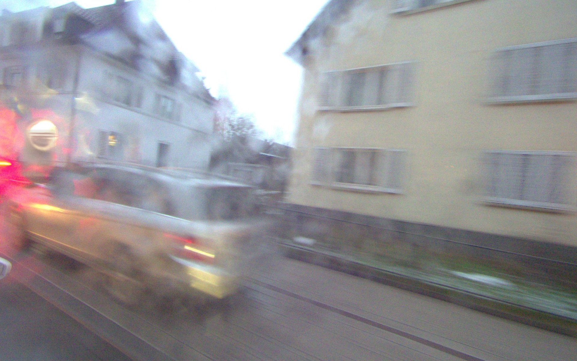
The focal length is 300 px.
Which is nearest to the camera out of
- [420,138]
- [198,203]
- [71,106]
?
[198,203]

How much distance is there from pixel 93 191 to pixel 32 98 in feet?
66.7

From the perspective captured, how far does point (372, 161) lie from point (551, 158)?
433 centimetres

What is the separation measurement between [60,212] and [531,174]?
906cm

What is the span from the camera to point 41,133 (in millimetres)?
18125

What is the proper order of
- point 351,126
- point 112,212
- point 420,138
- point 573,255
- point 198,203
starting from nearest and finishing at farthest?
1. point 198,203
2. point 112,212
3. point 573,255
4. point 420,138
5. point 351,126

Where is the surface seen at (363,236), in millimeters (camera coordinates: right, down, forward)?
(1906, 1197, 7635)

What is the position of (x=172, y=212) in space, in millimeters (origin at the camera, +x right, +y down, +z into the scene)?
(-1186, 228, 2991)

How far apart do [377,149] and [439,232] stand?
112 inches

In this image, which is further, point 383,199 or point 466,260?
point 383,199

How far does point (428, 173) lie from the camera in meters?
8.11

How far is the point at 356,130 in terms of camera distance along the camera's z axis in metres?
9.34

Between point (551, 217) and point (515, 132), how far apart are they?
201 cm

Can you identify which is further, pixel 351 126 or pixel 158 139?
pixel 158 139

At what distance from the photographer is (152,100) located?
2109 cm

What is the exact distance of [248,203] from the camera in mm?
3812

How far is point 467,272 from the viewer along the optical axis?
5708 millimetres

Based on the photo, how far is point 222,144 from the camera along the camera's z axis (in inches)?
260

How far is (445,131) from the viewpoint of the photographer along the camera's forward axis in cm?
792

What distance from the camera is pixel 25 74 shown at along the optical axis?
60.2 feet

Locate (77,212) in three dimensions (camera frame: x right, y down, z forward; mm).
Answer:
(-2569, 273, 3579)

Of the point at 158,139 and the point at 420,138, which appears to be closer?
the point at 420,138

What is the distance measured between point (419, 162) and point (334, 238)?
319 centimetres
